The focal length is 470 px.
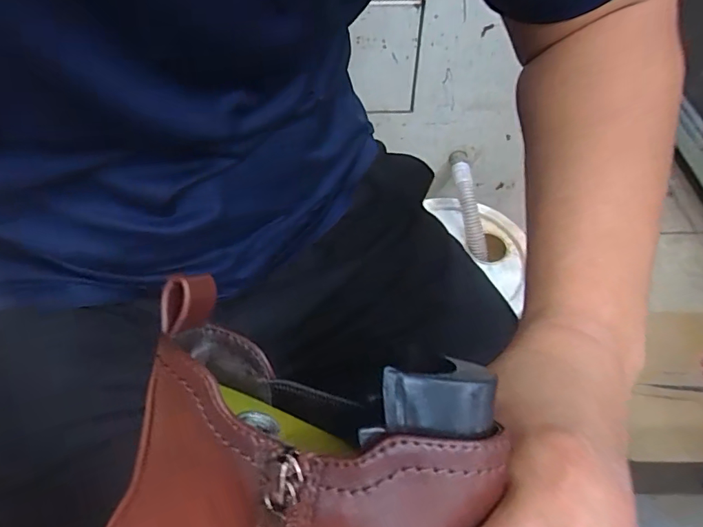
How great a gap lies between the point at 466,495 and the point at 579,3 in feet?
0.836

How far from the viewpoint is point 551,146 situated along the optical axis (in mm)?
271

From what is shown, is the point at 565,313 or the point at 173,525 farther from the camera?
the point at 565,313

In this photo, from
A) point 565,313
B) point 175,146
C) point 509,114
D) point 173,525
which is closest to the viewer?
point 173,525

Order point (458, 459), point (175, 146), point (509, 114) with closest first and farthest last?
1. point (458, 459)
2. point (175, 146)
3. point (509, 114)

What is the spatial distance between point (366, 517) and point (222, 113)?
0.700 ft

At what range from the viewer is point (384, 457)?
0.124m

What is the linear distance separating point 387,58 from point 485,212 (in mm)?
359

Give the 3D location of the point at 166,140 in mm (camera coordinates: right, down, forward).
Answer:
(-102, -68, 259)

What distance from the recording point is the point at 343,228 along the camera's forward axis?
1.311 feet

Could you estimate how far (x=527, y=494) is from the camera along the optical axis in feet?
0.422

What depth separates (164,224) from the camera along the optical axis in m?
0.305

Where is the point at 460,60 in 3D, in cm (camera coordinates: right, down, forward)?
(17.8, -33.3, 76.5)

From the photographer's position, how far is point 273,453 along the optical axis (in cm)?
13.2

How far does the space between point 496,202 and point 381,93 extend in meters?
0.367

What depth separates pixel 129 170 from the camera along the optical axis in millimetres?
266

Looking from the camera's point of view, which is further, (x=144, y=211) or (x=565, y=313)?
(x=144, y=211)

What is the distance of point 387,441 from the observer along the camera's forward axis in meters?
0.123

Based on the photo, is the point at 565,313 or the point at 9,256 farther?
the point at 9,256

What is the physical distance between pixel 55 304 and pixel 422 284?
292 mm

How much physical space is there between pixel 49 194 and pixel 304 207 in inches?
6.61

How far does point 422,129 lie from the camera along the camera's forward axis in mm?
886

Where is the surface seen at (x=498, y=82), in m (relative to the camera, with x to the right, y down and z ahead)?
(0.246, -0.303, 0.782)
